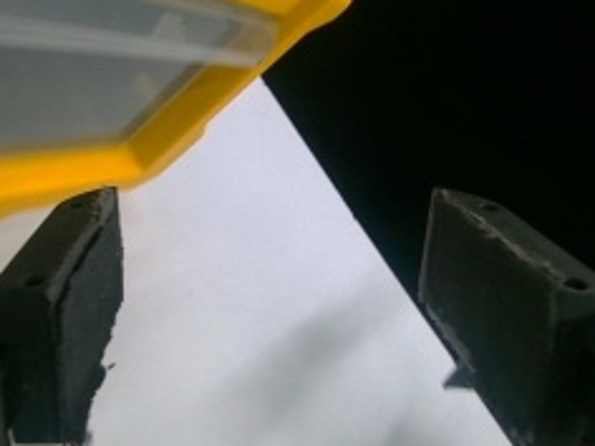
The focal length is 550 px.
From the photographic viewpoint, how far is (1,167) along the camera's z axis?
16.7 centimetres

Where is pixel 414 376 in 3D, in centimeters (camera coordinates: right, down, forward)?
(7.2, 9.6, 36.0)

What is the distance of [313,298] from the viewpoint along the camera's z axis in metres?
0.319

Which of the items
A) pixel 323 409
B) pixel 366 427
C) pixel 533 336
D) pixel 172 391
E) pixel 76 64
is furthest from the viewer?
pixel 366 427

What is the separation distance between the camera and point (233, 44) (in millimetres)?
169

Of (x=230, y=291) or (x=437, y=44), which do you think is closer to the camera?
(x=230, y=291)

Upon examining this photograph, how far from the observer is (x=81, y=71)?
0.156 meters

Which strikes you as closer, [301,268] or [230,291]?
[230,291]

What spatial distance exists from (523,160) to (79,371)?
112.1 centimetres

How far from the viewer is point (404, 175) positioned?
1160mm

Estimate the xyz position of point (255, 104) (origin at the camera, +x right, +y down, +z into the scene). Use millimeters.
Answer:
(-31, -86, 393)

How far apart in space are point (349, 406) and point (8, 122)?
0.706 ft

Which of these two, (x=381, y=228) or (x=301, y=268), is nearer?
(x=301, y=268)

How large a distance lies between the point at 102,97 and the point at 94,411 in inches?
4.14

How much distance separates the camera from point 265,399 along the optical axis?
0.805ft

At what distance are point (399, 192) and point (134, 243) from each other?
0.982 m

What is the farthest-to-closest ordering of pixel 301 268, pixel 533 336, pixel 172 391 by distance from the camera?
1. pixel 301 268
2. pixel 172 391
3. pixel 533 336

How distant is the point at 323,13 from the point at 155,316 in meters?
0.132

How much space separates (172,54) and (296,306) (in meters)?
0.179

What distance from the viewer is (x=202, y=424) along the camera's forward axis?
8.28 inches

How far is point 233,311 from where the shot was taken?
26.0cm

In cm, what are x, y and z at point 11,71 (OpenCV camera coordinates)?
(-7.6, -4.0, 13.6)

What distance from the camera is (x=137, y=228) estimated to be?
0.237 m
